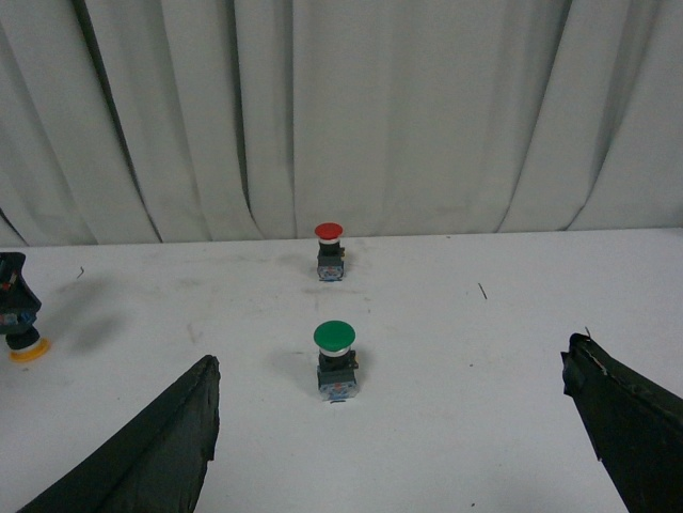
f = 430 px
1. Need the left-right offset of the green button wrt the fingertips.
1.7 centimeters to the left
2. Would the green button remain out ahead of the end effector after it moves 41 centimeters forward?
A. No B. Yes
A
